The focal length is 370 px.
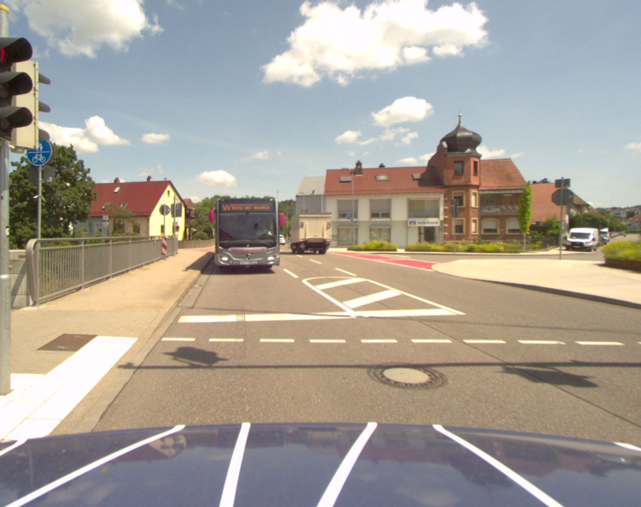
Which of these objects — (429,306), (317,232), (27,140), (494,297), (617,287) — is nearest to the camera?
(27,140)

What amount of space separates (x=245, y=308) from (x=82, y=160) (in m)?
36.6

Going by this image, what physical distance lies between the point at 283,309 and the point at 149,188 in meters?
46.2

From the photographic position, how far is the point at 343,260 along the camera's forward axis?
2280 cm

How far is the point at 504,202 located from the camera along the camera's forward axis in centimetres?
4475

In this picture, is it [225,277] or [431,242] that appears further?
[431,242]

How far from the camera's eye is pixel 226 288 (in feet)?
36.9

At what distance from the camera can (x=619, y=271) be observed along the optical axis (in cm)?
1510

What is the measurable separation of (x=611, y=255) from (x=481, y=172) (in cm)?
2756

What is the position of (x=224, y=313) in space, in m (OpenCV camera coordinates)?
(-2.08, 1.28, 7.82)

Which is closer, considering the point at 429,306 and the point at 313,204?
the point at 429,306

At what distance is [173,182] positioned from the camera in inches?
1900

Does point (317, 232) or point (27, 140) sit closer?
point (27, 140)

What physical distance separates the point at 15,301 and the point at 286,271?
10920 millimetres

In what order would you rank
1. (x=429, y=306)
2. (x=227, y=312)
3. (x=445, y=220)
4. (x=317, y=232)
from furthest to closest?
(x=445, y=220), (x=317, y=232), (x=429, y=306), (x=227, y=312)

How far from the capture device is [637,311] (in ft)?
27.2

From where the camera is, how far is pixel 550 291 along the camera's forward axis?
10629mm

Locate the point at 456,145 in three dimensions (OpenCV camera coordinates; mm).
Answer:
(13609, -11354, 42060)

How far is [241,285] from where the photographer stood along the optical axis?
39.1ft

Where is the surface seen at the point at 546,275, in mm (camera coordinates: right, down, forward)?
(7457, 723, 14625)

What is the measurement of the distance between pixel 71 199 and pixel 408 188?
34.6 m

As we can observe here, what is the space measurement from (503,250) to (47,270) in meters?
34.7

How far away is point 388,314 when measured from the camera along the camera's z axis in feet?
26.6
